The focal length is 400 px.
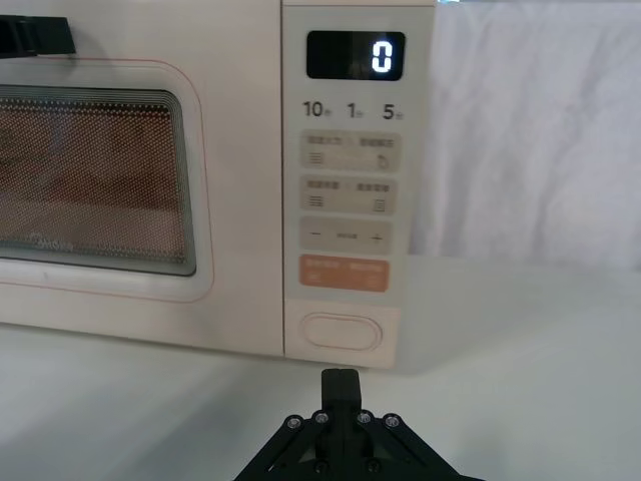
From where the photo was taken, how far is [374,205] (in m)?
0.240

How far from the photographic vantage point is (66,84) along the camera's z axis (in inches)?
9.48

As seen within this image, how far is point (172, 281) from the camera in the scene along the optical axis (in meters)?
0.284

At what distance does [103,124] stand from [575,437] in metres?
0.365

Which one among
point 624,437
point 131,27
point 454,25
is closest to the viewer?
point 131,27

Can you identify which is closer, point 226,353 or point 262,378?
point 262,378

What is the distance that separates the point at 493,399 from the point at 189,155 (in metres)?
0.267

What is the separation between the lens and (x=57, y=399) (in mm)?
263

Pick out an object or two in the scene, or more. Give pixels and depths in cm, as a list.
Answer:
- narrow control panel (356, 184): 23.6 cm
- orange key strip (343, 274): 26.0 cm
- button (341, 332): 27.8 cm

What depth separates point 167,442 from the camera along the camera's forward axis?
0.776 feet

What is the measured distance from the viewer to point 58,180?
272 millimetres

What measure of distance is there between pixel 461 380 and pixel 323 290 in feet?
0.431

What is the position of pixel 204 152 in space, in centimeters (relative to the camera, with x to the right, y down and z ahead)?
(-7.1, -5.6, 24.4)

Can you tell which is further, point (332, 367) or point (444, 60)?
point (444, 60)

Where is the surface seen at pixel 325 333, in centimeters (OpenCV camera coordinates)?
(0.4, 6.4, 28.0)

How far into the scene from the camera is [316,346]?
285 mm

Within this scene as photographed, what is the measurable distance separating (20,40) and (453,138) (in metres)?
0.471

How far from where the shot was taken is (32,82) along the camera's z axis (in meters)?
0.243
